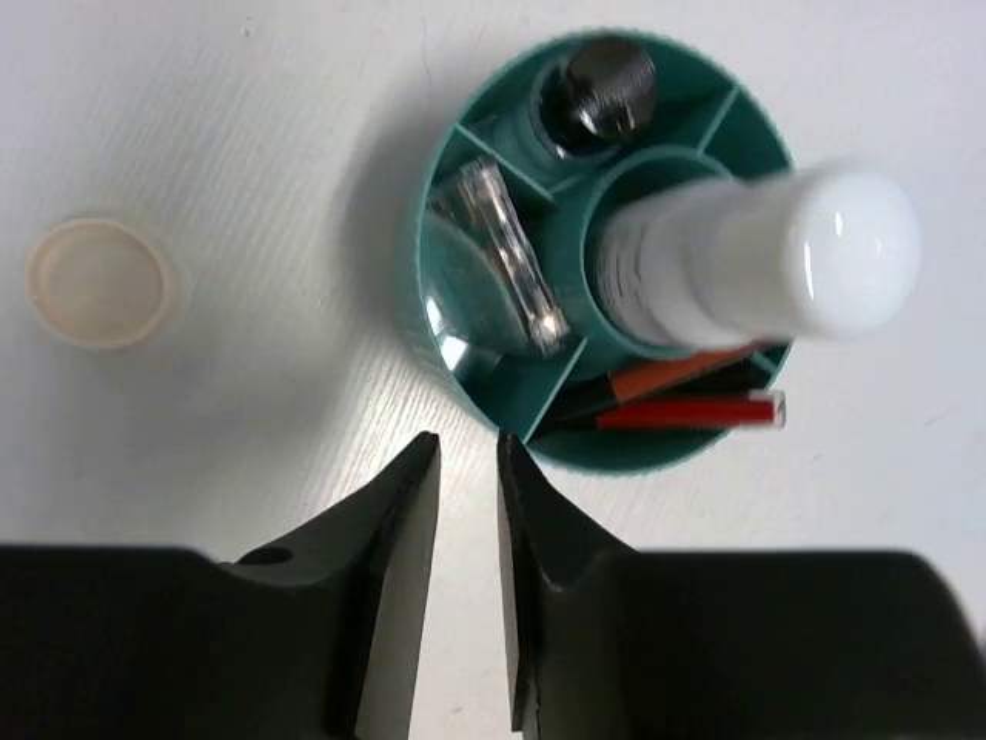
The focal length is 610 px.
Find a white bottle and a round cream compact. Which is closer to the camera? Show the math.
White bottle: at (740, 262), depth ≈ 12.5 cm
Round cream compact: at (97, 281), depth ≈ 23.4 cm
Depths: 12.5 < 23.4
Closer to the camera: white bottle
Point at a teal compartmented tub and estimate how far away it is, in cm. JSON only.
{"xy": [633, 447], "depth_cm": 22.9}
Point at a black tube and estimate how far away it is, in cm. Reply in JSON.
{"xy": [606, 77], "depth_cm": 17.5}
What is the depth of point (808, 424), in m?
0.353
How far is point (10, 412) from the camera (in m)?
0.236
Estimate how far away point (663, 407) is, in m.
0.215
